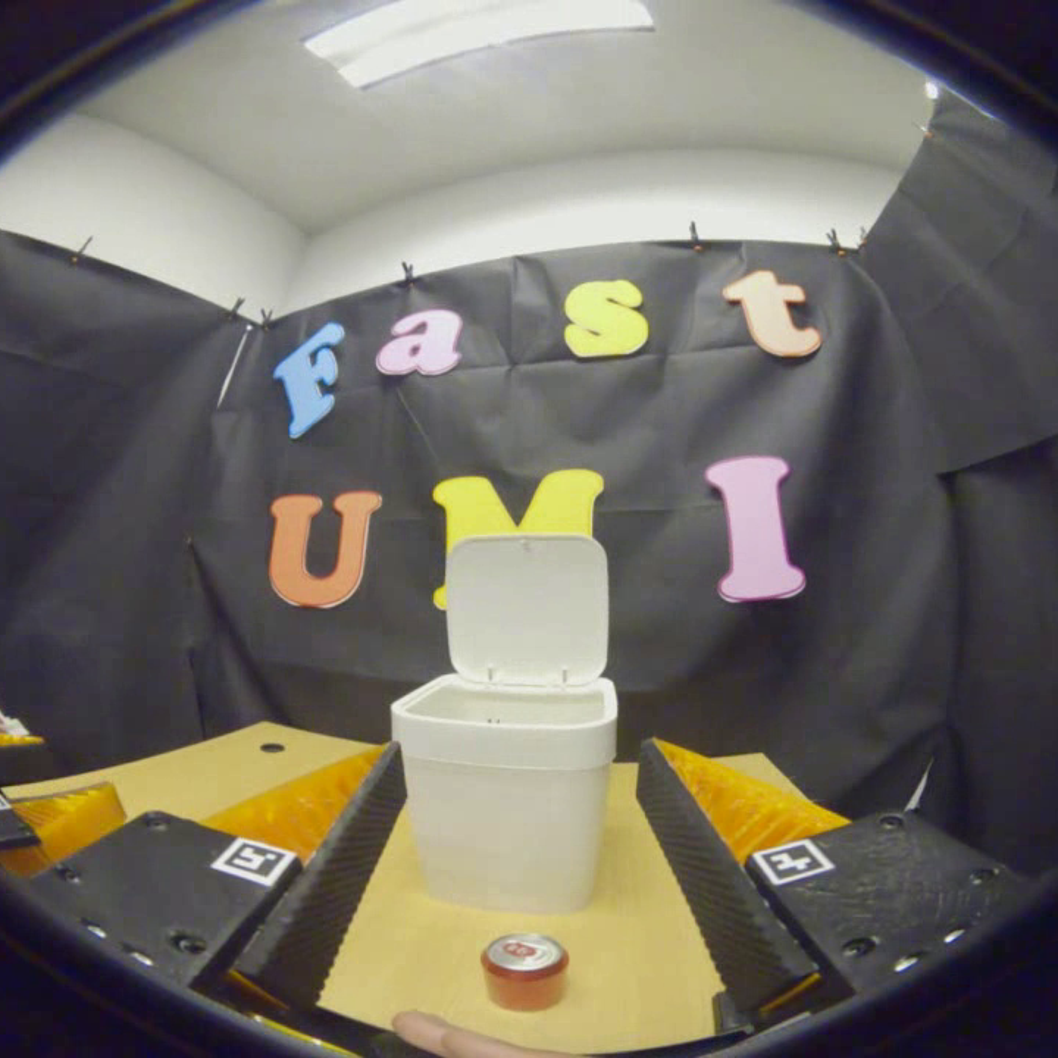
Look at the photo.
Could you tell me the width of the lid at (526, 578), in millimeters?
195
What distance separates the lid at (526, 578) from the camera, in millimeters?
558
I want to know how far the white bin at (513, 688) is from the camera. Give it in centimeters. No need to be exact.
55
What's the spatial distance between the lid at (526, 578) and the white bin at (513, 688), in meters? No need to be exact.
0.16
